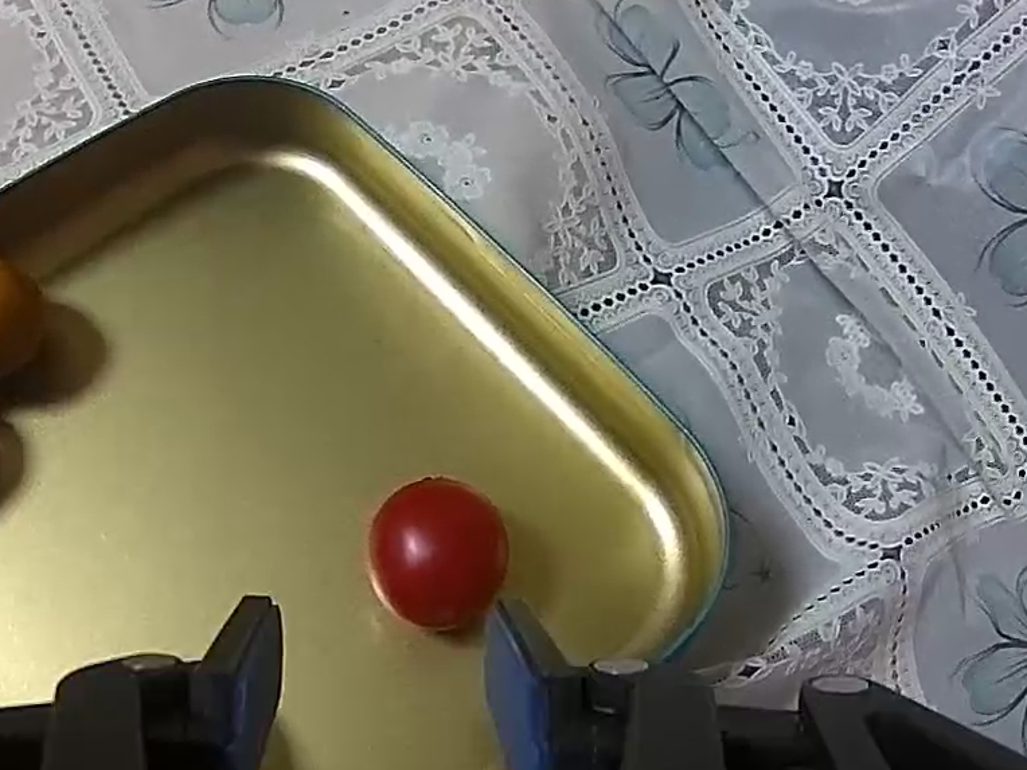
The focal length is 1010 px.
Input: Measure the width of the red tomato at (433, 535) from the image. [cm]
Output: approximately 3.2cm
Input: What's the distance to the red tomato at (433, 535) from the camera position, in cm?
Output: approximately 22.8cm
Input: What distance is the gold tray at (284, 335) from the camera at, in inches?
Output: approximately 11.1in
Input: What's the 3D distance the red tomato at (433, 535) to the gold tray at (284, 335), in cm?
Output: approximately 8.3cm
